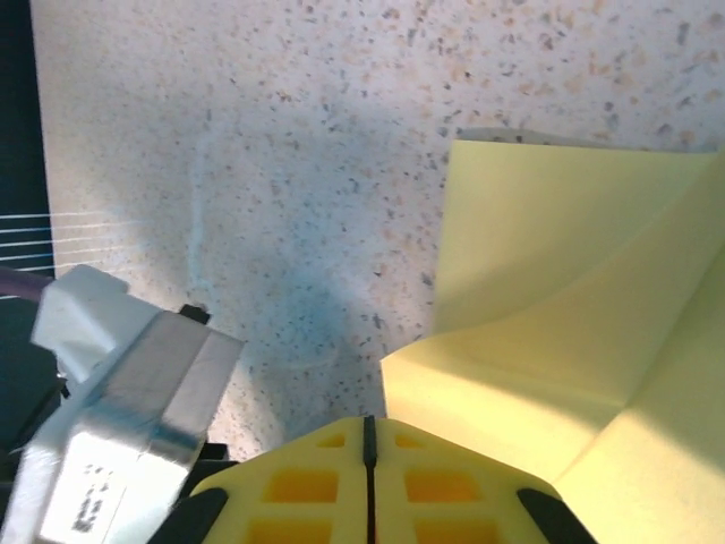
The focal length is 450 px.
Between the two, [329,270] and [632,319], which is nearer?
[632,319]

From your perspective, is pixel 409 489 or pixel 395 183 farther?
pixel 395 183

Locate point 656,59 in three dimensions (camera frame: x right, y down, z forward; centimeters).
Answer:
(5.6, -4.1, 8.4)

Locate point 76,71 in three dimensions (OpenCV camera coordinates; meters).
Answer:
(-0.238, -0.169, 0.363)

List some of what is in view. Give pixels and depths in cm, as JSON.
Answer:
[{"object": "pale grey block", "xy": [125, 397], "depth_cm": 9.0}]

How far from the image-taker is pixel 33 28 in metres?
0.45

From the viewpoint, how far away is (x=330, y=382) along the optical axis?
173mm

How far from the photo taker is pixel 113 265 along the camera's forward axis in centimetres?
36.5

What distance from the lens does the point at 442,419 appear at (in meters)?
0.13

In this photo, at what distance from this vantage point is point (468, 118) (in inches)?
4.49

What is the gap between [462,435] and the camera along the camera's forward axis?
0.13m

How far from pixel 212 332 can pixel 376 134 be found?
0.250 feet

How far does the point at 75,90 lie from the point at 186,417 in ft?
1.30

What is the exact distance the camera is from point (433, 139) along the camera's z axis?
123mm

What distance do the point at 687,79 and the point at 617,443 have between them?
0.250ft

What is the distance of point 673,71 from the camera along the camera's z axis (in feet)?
0.27

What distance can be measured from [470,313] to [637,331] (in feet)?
0.13

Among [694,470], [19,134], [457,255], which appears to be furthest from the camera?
[19,134]
